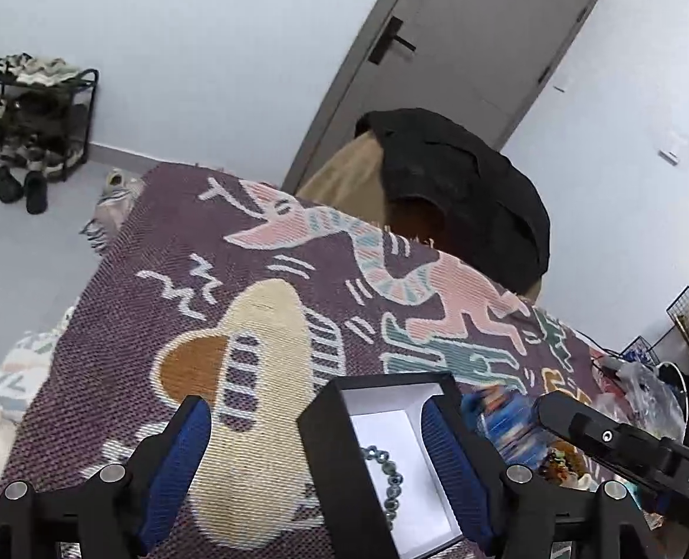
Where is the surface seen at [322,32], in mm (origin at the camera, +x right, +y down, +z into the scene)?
(-66, -1021, 1244)

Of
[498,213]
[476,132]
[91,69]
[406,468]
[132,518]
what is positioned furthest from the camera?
[476,132]

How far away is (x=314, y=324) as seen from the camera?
0.307m

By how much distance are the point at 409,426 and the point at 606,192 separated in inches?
49.55

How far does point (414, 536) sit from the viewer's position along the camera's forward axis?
197 millimetres

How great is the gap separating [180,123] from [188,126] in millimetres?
42

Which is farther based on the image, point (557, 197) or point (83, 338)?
point (557, 197)

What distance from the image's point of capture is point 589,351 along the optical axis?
59.6cm

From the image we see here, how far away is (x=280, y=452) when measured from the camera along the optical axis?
20.8cm

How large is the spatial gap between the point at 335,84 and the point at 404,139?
1014mm

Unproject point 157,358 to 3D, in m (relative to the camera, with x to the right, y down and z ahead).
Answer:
(-0.121, 0.051, 0.210)

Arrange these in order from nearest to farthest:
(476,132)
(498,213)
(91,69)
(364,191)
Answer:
(364,191) < (498,213) < (91,69) < (476,132)

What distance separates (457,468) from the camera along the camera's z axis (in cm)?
8.4

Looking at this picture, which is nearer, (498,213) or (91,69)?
(498,213)

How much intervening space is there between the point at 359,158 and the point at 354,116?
1.034 metres

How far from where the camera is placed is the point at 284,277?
1.096 ft

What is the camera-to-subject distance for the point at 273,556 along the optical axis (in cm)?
15.6

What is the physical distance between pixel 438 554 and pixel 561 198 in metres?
1.412

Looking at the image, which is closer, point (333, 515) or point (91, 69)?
point (333, 515)

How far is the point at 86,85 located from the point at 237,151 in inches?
31.03

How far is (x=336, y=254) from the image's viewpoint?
0.403 metres

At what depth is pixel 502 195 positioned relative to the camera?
0.676m

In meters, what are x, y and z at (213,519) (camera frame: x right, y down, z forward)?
(-0.069, 0.130, 0.156)
